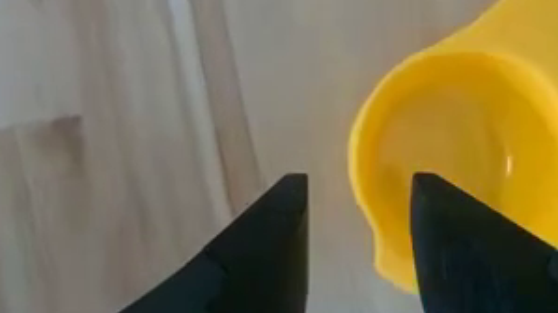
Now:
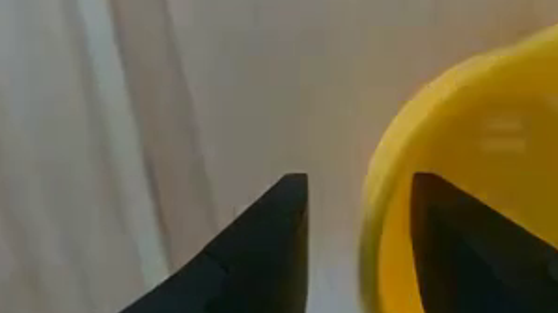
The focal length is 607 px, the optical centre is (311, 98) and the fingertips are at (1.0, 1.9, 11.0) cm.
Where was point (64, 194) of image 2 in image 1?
[164, 161]
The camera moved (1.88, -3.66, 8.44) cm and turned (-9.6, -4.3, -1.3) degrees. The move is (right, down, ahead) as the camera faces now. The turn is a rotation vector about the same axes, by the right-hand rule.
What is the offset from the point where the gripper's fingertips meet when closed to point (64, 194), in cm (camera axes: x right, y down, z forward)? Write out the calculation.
Match in image 1: (164, 161)
Lens distortion: small
With the camera's turn undone = (164, 161) rotated by (9.6, 4.3, 1.3) degrees = (212, 56)
Shift in x = 212 - 64 = 148 px
Pixels from centre = 212 - 311 = -99 px
Depth = (focal length * move right - pixels from centre * move ahead) / shift = (607 * 1.88 - (-99) * 8.44) / 148 = (1141.16 - (-835.56)) / 148 = 1976.72 / 148 = 13.4 cm
Right of the camera = (x - centre x) * depth / focal length = (64 - 311) * 13.4 / 607 = -5.5 cm
Down from the camera = (y - centre y) * depth / focal length = (194 - 98) * 13.4 / 607 = 2.1 cm
From the fingertips = (right, down, depth) - fingertips = (-5.5, 2.1, 13.4) - (1.0, 1.9, 11.0) = (-6.5, 0.2, 2.4) cm
Between the fingers? no
